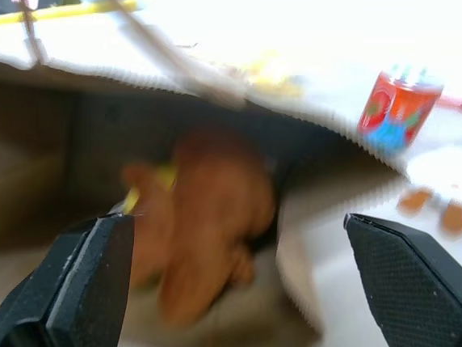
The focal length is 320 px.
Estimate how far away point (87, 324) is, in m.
0.06
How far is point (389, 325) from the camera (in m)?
0.08
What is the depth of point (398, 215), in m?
0.25
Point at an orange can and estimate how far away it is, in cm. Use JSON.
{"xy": [405, 95], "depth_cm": 31.7}
